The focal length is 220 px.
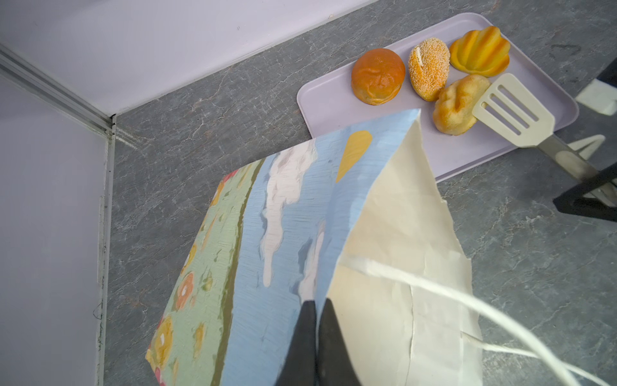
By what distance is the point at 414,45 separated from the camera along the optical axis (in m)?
0.425

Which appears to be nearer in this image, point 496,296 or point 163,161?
point 496,296

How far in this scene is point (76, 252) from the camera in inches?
16.20

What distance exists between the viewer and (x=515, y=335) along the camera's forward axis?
0.828 ft

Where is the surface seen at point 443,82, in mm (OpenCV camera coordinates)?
(213, -163, 351)

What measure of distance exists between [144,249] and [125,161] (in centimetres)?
20.2

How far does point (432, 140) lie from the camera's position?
355 mm

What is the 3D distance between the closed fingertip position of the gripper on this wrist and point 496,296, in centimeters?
30.3

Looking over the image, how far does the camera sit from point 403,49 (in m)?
0.427

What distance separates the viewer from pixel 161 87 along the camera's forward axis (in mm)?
518

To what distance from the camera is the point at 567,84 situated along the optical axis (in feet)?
1.145

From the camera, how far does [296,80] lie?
455 millimetres

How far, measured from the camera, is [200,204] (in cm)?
39.5

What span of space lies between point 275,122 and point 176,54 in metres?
0.284

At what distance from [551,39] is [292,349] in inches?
23.96

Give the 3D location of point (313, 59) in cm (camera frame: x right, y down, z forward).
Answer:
(0.2, -26.3, 46.7)

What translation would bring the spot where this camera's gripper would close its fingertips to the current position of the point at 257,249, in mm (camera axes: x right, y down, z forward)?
(-49, -1, 104)

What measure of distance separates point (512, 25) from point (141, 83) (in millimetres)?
785

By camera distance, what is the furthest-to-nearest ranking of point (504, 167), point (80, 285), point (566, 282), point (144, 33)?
1. point (144, 33)
2. point (80, 285)
3. point (504, 167)
4. point (566, 282)

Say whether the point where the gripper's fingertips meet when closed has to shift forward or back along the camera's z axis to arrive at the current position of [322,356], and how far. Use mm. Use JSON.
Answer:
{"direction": "back", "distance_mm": 29}

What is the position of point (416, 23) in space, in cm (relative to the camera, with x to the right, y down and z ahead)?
(21.6, -32.2, 44.9)

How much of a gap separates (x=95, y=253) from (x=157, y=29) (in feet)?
1.452

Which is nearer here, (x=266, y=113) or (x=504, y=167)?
(x=504, y=167)

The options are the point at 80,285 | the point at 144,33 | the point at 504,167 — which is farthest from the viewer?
the point at 144,33

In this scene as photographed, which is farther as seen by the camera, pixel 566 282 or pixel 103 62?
pixel 103 62

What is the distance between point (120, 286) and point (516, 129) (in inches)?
25.30

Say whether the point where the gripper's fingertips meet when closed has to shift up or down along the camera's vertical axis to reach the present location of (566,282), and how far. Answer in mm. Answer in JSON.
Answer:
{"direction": "down", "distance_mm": 56}
